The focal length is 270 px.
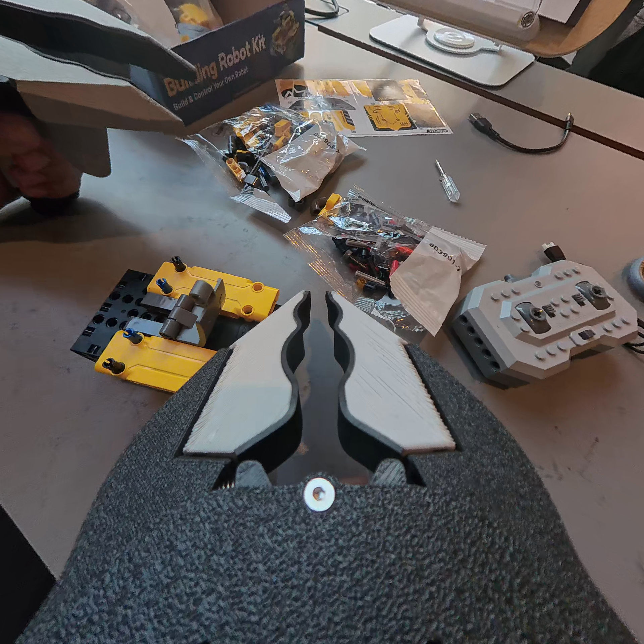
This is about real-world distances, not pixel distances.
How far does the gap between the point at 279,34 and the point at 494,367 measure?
420mm

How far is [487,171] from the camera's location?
0.928 feet

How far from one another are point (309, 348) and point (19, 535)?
16.6cm

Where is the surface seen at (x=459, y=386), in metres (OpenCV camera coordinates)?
(0.041, 0.019, 0.081)

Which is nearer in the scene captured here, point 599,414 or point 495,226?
point 599,414

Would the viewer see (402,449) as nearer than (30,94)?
Yes

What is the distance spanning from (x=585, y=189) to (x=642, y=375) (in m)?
0.20

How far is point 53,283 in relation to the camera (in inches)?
7.40

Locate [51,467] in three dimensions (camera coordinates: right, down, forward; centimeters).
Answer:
(-13.9, 7.5, 13.9)

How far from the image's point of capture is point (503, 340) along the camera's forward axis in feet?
0.50

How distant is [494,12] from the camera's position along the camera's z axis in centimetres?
29.0

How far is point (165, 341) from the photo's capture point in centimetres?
14.0

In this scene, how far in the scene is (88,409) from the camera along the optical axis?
0.15m

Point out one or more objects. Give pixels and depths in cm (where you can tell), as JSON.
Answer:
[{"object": "short cable", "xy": [486, 126]}, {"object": "sticker sheet", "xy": [362, 104], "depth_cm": 32.7}, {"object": "black perforated plate", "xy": [104, 313], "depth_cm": 15.4}, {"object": "small screwdriver", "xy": [447, 181], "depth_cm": 26.1}, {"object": "grey battery hub", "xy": [543, 320], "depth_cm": 15.3}]

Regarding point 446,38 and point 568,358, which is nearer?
point 568,358

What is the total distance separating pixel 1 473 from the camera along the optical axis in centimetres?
13.7

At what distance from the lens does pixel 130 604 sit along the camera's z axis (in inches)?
1.54

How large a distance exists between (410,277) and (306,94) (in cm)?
30.4
